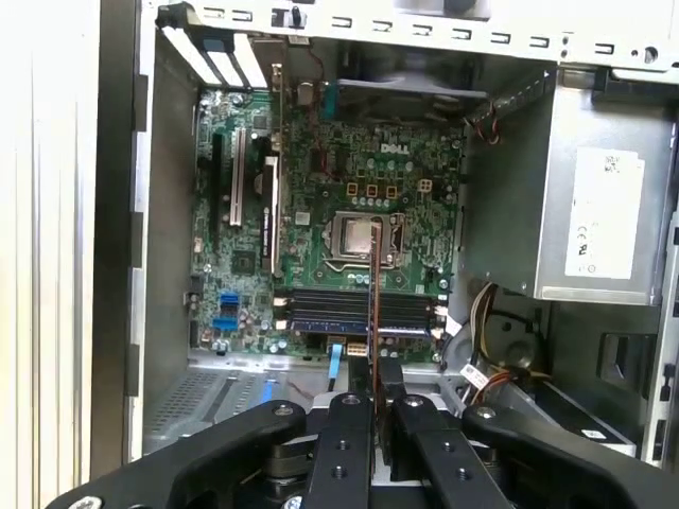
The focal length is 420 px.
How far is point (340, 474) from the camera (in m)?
0.08
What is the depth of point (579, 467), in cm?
8.4
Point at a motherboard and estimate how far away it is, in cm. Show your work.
Pixel: (350, 177)
Endpoints: (193, 219), (454, 237)
Span in the image = sqrt((454 - 193)^2 + (237 - 219)^2) = 262 px
Real span ≈ 24.6 cm
Depth = focal length * real span / span in the image = 420 * 24.6 / 262 = 39.4 cm
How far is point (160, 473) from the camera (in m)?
0.08
